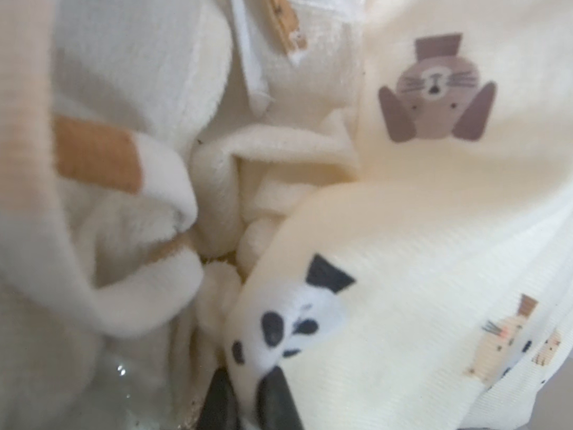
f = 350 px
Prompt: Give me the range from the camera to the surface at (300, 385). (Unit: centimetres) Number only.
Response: 10.8

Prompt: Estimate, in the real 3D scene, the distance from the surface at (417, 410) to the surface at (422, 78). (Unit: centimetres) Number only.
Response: 10.7

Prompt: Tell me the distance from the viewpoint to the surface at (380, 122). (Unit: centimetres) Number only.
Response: 10.2

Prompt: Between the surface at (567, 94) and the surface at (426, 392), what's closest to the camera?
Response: surface at (567, 94)

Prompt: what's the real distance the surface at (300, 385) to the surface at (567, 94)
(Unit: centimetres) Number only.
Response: 10.2

